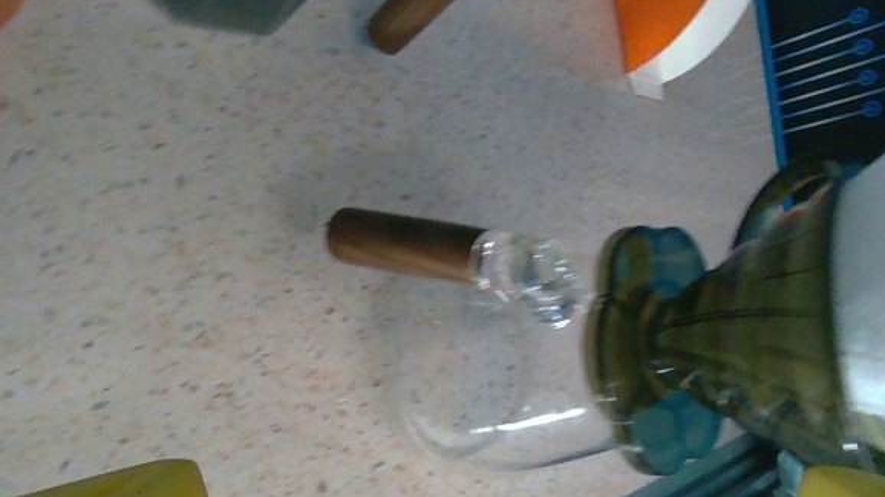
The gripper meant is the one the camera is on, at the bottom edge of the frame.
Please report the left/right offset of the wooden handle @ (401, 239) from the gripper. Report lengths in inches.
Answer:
left: 1.4
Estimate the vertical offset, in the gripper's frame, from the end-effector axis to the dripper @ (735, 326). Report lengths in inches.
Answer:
down: 0.8
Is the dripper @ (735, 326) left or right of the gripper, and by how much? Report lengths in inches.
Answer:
right: 2.8
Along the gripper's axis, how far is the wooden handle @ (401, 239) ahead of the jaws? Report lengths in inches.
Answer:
4.9
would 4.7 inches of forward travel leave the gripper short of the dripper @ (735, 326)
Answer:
No
